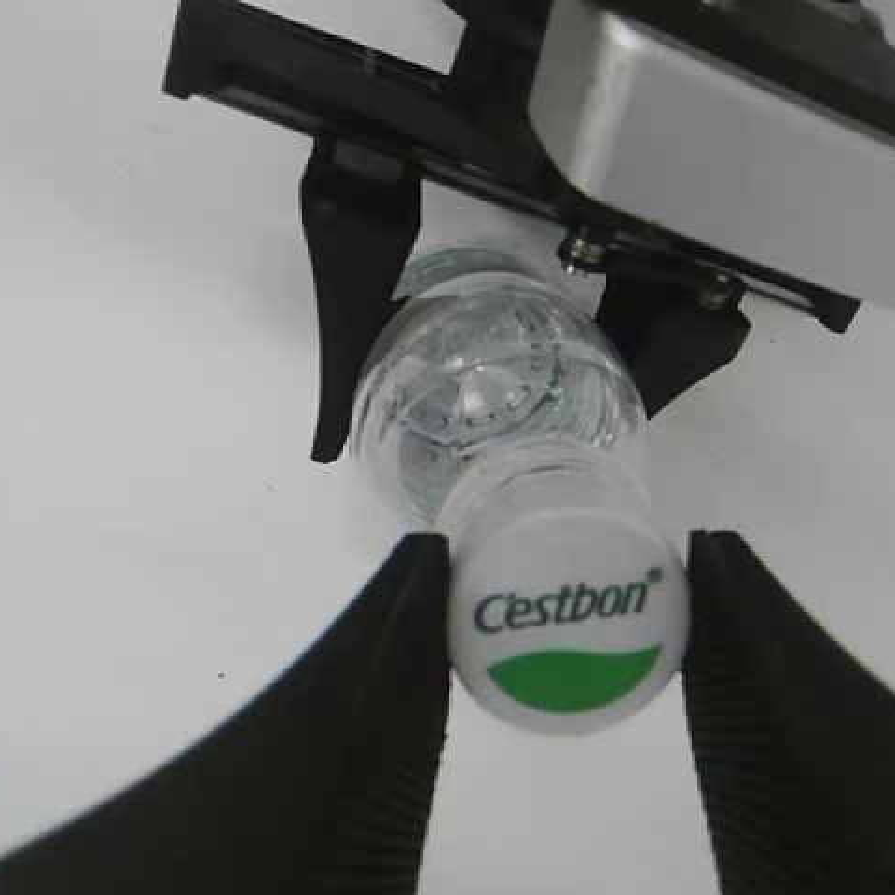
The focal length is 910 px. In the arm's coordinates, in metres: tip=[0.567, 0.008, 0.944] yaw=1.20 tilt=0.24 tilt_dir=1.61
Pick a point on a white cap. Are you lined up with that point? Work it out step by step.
White cap: at (569, 586)
Where the gripper would land: (572, 605)
Error right in the picture ≈ -0.002 m
Error up in the picture ≈ 0.009 m
Picture right, in the arm's axes = (cos(yaw), sin(yaw)) = (cos(1.20), sin(1.20)) = (0.362, 0.932)
Picture up, in the arm's axes = (-sin(yaw), cos(yaw)) = (-0.932, 0.362)
Move = error right × picture right + error up × picture up = -0.002 × (0.362, 0.932) + 0.009 × (-0.932, 0.362) = (-0.009, 0.001) m
Goal = tip + move = (0.567, 0.008) + (-0.009, 0.001) = (0.558, 0.009) m
Length of the move = √((-0.009)² + 0.001²) = 0.009 m
Lined up (within 0.02 m)? 0.009 < 0.02, so yes
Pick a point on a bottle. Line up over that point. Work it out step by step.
Bottle: at (498, 424)
Where the gripper would land: (572, 605)
Error right in the picture ≈ -0.001 m
Error up in the picture ≈ 0.008 m
Picture right, in the arm's axes = (cos(yaw), sin(yaw)) = (cos(1.20), sin(1.20)) = (0.362, 0.932)
Picture up, in the arm's axes = (-sin(yaw), cos(yaw)) = (-0.932, 0.362)
Move = error right × picture right + error up × picture up = -0.001 × (0.362, 0.932) + 0.008 × (-0.932, 0.362) = (-0.008, 0.002) m
Goal = tip + move = (0.567, 0.008) + (-0.008, 0.002) = (0.559, 0.010) m
Length of the move = √((-0.008)² + 0.002²) = 0.008 m
Already lined up (within 0.02 m)? 0.008 < 0.02, so yes
